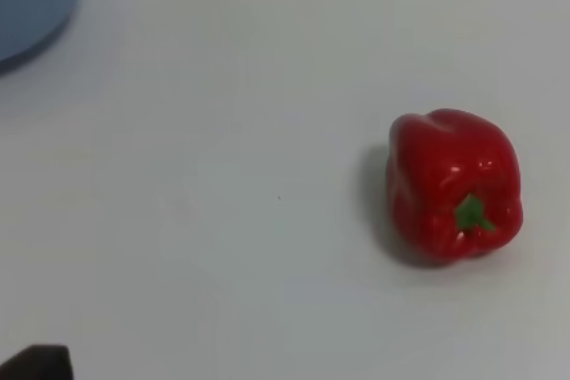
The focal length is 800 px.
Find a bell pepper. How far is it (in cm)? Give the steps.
Location: (455, 204)
Endpoints: (442, 108), (463, 258)
Apparent span = sqrt((463 - 442)**2 + (258 - 108)**2) = 151 px
Actual span ~ 8.8 cm
Depth = focal length * actual span / apparent span = 800 * 8.8 / 151 = 46.6 cm
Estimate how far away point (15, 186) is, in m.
0.49
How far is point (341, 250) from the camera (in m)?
0.46
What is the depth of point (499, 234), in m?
0.43
